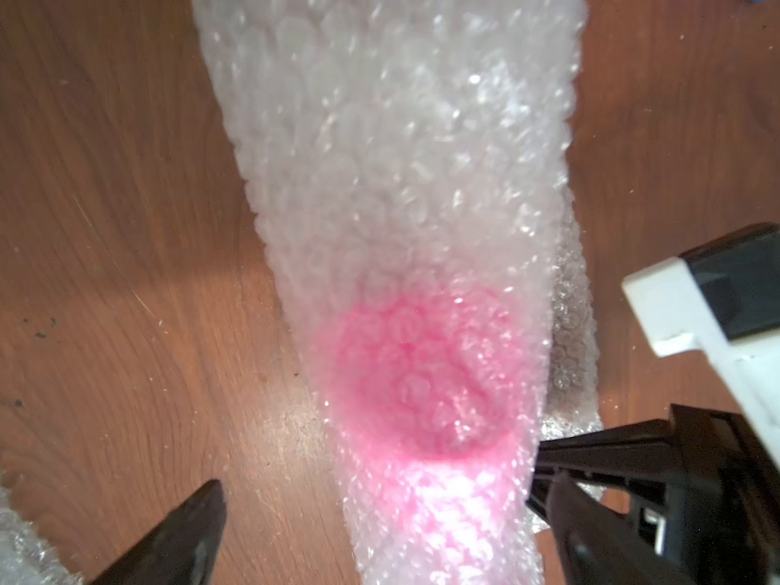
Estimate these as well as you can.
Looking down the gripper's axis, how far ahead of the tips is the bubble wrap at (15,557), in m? 0.031 m.
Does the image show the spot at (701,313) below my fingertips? No.
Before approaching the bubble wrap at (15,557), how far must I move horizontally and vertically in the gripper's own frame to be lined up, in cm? Left: 19.2 cm; down: 9.7 cm.
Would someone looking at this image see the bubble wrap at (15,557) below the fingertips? Yes.
